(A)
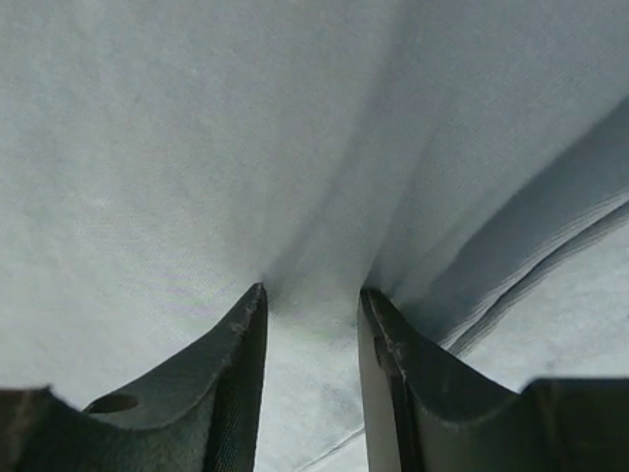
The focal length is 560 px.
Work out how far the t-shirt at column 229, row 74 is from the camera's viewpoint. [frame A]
Approx. 12.5 centimetres
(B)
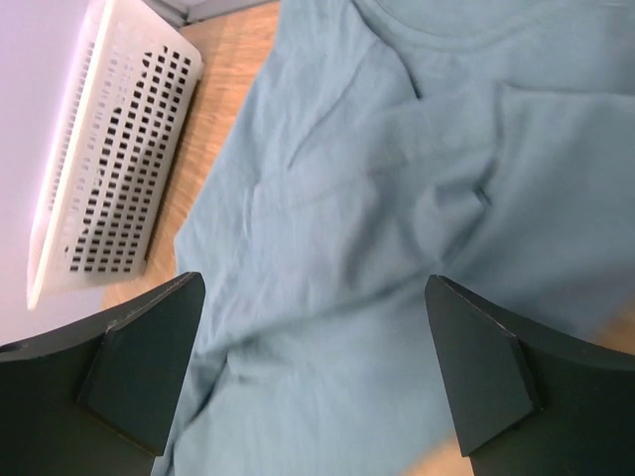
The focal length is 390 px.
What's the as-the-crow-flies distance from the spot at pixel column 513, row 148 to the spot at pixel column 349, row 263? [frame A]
Approx. 5.1 centimetres
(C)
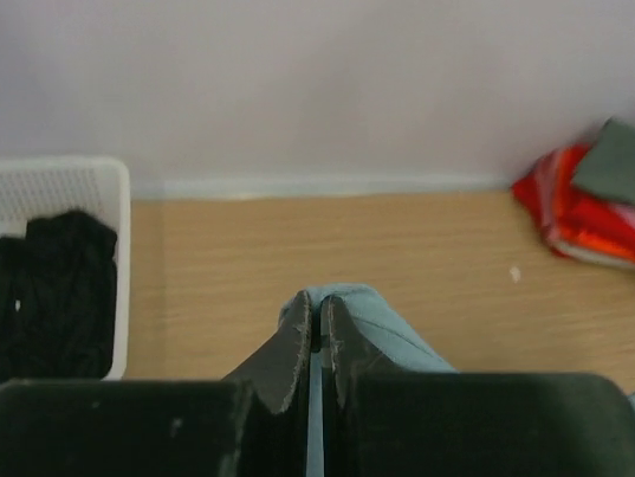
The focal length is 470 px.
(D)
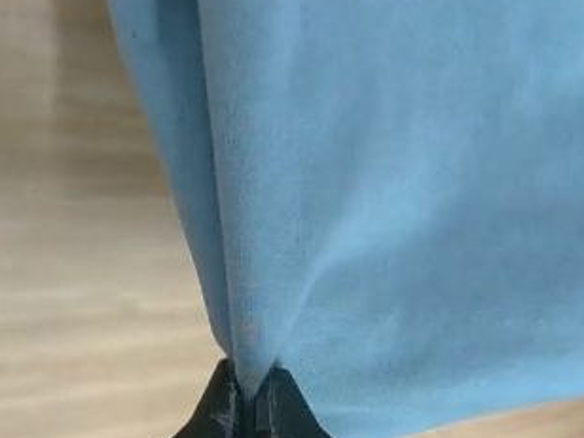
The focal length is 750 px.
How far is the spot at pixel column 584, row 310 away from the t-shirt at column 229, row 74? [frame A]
Approx. 10.7 centimetres
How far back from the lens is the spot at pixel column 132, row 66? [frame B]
Approx. 36.6 centimetres
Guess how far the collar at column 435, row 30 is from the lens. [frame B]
Approx. 18.0 centimetres
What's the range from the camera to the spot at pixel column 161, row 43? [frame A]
Approx. 12.3 centimetres
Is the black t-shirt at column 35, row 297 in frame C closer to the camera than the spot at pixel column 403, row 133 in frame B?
No
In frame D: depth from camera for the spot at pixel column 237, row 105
Approx. 16.5 centimetres
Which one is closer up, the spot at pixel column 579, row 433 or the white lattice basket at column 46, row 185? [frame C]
The spot at pixel column 579, row 433
